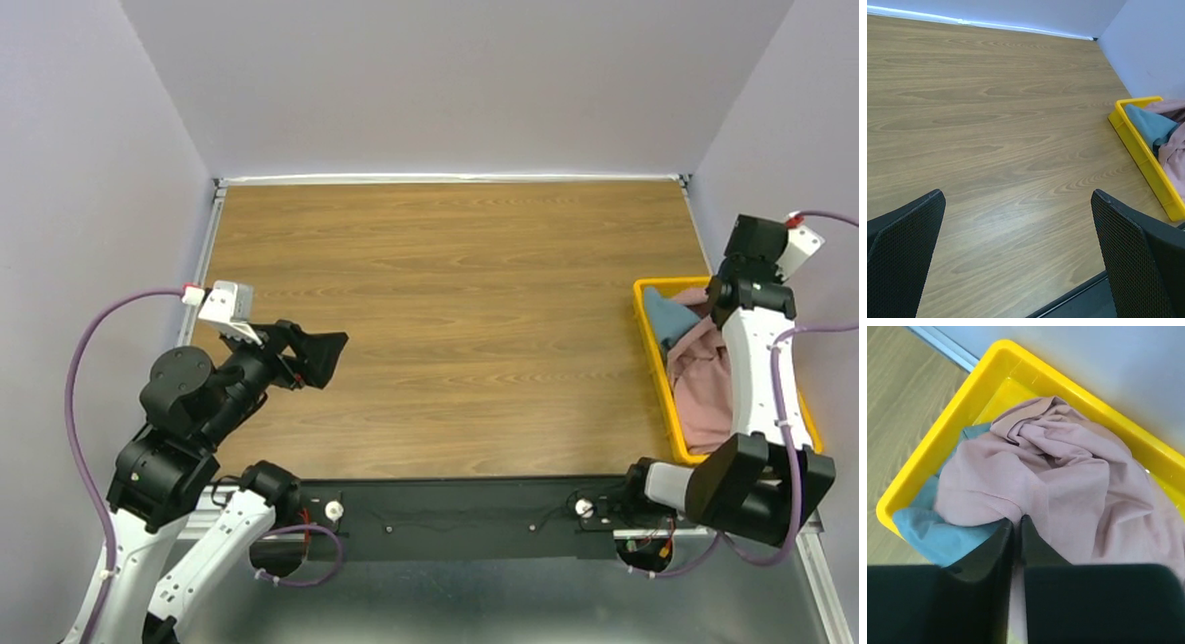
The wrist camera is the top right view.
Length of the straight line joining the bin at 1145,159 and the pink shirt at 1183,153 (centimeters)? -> ~10.6cm.
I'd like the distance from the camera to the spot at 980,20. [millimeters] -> ~750mm.
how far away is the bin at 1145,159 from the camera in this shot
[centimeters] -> ~69.7cm.
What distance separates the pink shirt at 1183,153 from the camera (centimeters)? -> ~69.1cm.
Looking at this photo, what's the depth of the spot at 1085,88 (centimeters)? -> ~80.6cm.
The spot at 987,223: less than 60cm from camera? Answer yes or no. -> Yes.
